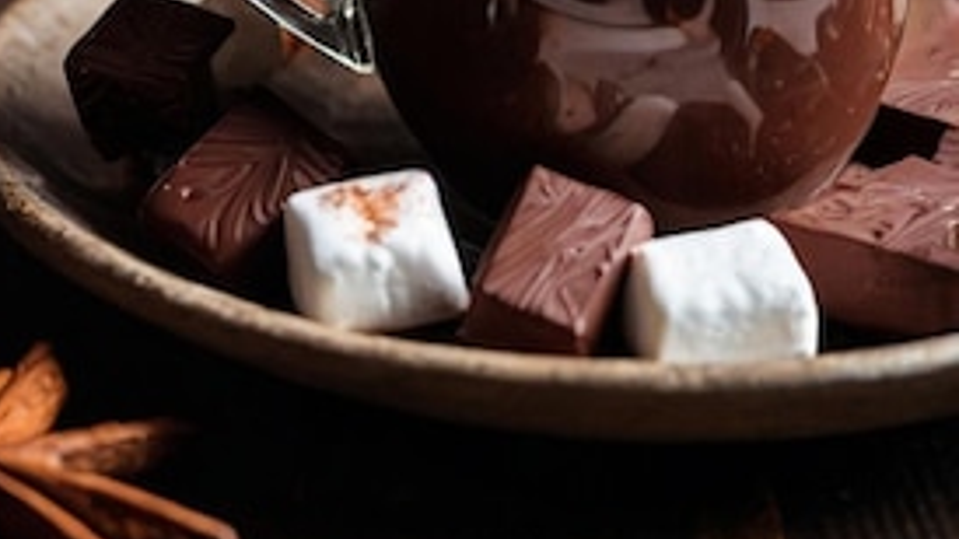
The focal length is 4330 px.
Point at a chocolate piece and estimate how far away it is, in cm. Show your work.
Pixel: (239, 187)
Endpoints: (173, 250), (309, 124)
Size in pixels = √((309 - 173)² + (250 - 124)²) = 185 px
True size ≈ 2.6 cm
Depth = focal length × true size / size in pixels = 4330 × 2.6 / 185 = 60.9 cm
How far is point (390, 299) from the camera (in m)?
0.577
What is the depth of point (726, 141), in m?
0.604
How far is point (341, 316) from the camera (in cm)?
57.6
